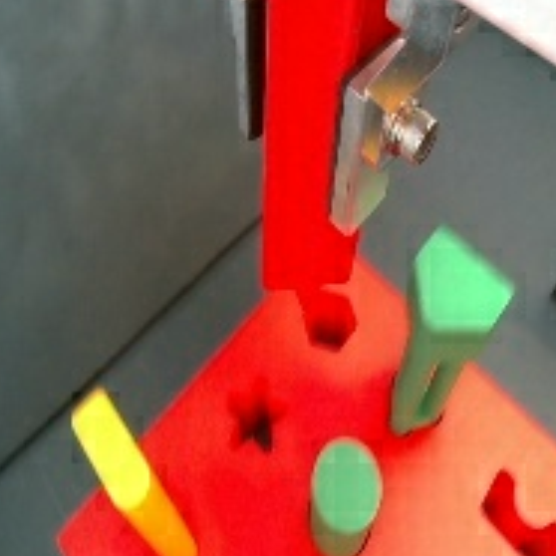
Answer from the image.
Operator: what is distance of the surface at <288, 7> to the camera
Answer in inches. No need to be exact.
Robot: 5
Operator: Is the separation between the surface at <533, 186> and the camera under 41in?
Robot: Yes
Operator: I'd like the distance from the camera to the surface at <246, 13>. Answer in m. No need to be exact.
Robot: 0.13
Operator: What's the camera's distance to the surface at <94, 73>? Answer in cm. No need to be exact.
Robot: 34
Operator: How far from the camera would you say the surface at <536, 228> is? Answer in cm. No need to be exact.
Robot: 41
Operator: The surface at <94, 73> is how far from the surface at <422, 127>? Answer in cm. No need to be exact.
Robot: 30
